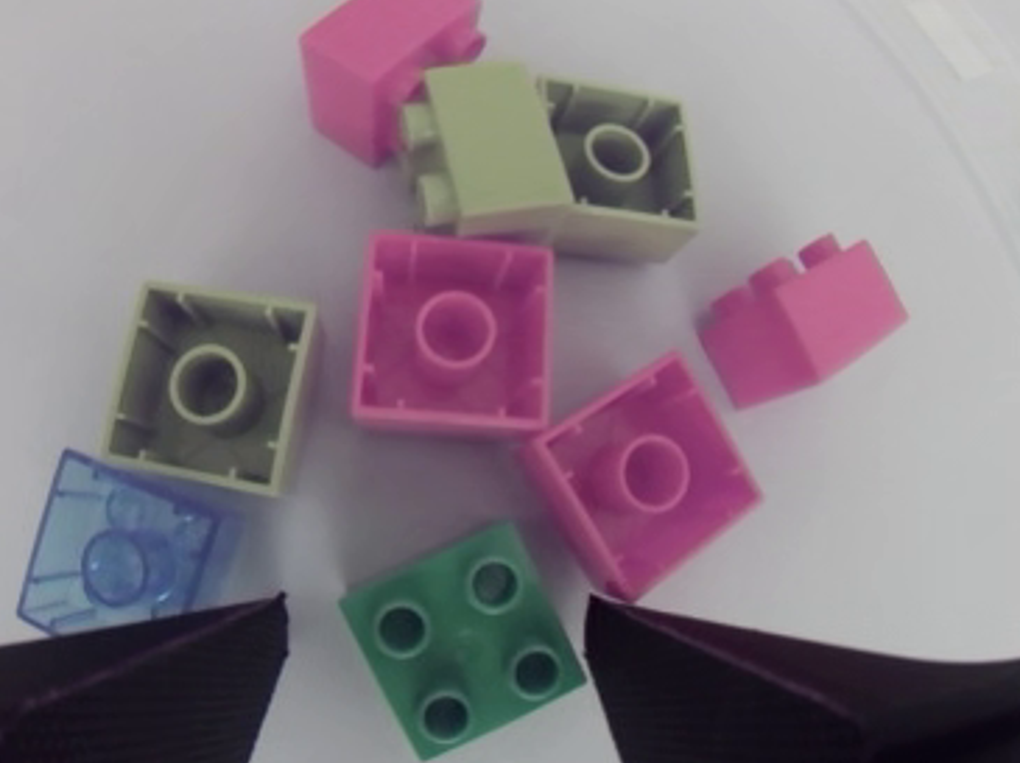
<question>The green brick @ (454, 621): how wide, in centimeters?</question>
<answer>3.1 centimetres</answer>
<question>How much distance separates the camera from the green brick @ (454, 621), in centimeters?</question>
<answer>10.1 centimetres</answer>
